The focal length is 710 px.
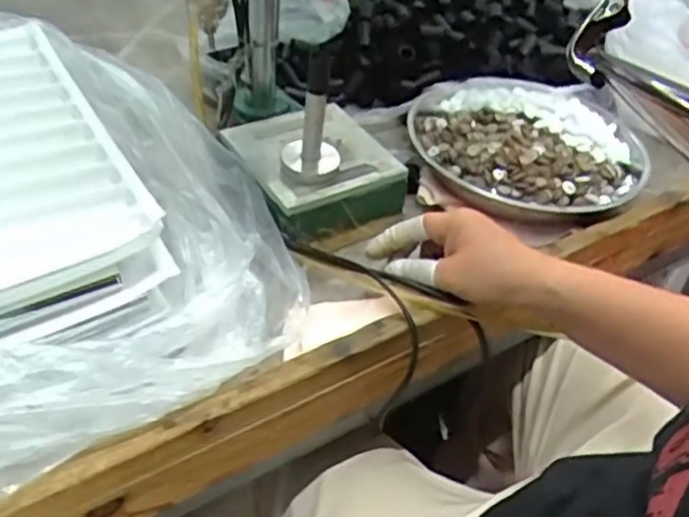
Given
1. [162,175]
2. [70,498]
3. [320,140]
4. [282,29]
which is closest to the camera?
[70,498]

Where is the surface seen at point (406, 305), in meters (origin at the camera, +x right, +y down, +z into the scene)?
(0.046, 0.035, 0.524)

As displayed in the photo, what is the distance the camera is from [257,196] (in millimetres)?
582

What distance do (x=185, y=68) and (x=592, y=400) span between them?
1.699 ft

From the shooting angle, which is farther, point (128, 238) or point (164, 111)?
point (164, 111)

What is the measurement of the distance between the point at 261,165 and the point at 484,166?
0.662 feet

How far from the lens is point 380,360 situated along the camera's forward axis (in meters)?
0.51

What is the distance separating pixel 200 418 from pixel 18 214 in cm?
17.0

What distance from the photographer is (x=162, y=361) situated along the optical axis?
1.442 feet

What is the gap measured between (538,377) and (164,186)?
1.245 feet

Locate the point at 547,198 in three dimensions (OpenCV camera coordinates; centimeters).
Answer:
(17.8, -5.3, 62.0)

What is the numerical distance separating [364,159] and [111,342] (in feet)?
0.88

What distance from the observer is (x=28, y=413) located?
1.220 feet

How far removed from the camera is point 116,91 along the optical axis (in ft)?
1.87

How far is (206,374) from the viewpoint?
433 millimetres

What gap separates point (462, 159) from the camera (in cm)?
64.1

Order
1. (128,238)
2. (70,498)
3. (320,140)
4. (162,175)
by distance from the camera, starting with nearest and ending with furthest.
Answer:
1. (70,498)
2. (128,238)
3. (162,175)
4. (320,140)

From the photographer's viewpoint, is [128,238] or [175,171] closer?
[128,238]

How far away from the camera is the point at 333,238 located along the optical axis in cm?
59.3

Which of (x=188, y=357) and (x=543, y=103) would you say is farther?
(x=543, y=103)

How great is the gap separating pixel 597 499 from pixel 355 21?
55.8 cm

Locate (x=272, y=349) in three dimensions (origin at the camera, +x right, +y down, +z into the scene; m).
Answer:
(-0.048, 0.061, 0.470)

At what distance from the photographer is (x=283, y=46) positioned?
27.15 inches
